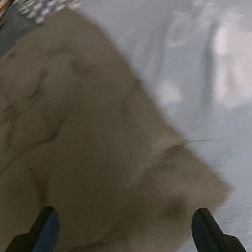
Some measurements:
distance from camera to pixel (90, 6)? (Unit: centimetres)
Approx. 46.0 cm
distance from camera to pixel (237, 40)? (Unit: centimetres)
Approx. 22.9 cm
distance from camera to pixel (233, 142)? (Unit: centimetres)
Approx. 19.2 cm
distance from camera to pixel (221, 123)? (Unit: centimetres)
Approx. 20.6 cm
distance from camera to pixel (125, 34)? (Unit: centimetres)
Approx. 35.0 cm
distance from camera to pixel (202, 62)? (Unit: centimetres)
Approx. 24.3 cm
